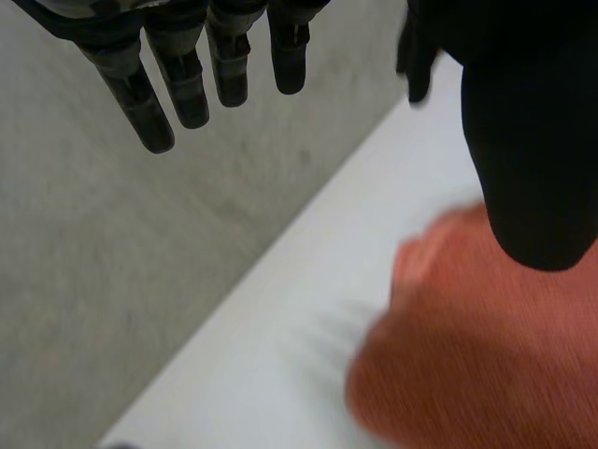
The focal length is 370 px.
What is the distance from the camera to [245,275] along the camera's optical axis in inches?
26.28

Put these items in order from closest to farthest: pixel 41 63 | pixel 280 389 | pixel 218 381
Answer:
pixel 280 389, pixel 218 381, pixel 41 63

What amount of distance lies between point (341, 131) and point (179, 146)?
323 mm

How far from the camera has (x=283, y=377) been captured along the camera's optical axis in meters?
0.358

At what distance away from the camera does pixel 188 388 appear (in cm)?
49.0

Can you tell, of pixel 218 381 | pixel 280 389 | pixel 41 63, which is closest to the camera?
pixel 280 389

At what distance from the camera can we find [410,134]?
0.611 metres

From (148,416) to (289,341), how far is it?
27.2 cm

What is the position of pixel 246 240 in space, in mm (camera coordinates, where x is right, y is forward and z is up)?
(-98, 669, -24)

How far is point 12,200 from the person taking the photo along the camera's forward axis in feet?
1.691

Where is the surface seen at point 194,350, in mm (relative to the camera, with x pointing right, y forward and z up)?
(-166, 576, -193)

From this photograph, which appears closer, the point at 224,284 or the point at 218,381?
the point at 218,381

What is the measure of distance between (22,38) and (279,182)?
1.434 ft

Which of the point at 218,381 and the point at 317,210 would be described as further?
the point at 317,210

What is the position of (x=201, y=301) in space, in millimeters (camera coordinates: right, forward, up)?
(-171, 636, -128)

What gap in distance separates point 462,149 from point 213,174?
0.399 m

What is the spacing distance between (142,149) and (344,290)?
16.00 inches

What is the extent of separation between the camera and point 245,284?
0.637 meters

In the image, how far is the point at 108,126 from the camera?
56.6 cm

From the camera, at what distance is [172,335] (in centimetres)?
61.6

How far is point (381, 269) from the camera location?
1.243 ft

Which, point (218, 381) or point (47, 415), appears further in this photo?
point (47, 415)

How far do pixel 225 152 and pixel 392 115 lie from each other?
0.364 meters
